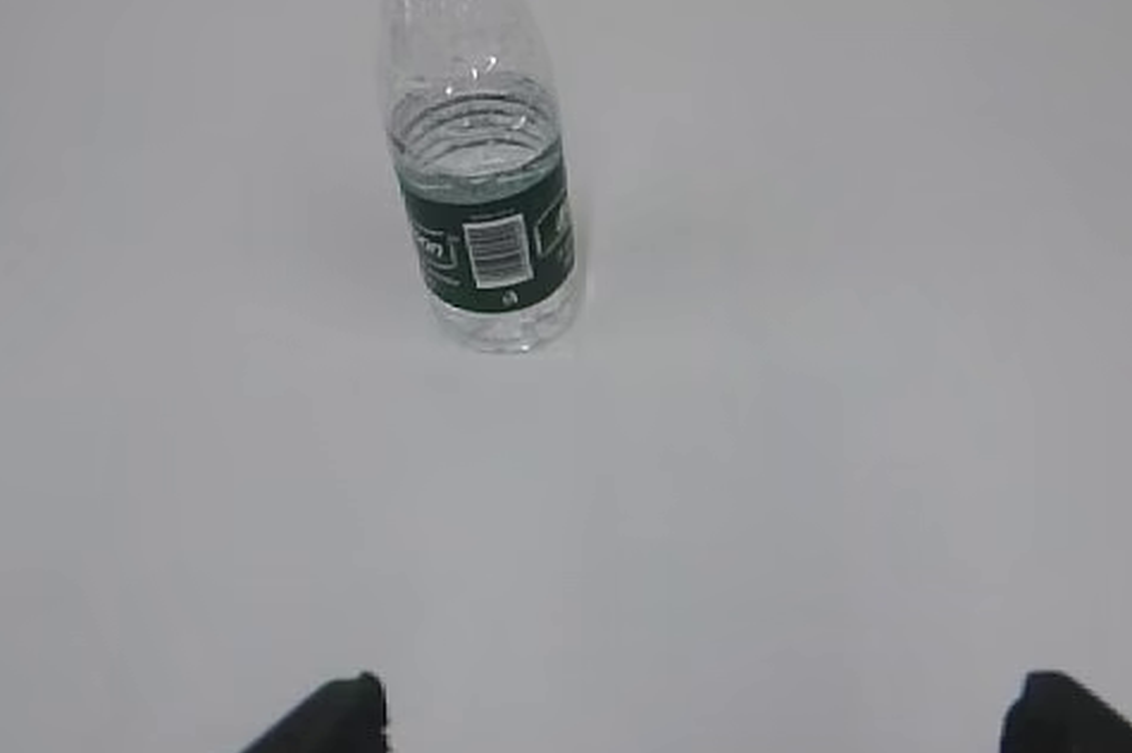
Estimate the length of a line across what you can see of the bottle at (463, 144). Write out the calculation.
True span ≈ 5.7 cm
Edge pixels: (388, 155), (561, 131)
Span in the image = √((561 − 388)² + (155 − 131)²) = 175 px
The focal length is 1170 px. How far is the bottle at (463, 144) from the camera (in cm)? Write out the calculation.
Depth = focal length × true span ÷ span in the image = 1170 × 5.7 ÷ 175 = 38.1 cm
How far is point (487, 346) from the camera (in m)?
0.448
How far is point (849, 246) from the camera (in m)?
0.490
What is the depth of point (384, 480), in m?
0.415
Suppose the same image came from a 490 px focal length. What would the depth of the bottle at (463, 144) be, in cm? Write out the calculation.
Depth = focal length × true span ÷ span in the image = 490 × 5.7 ÷ 175 = 16.0 cm
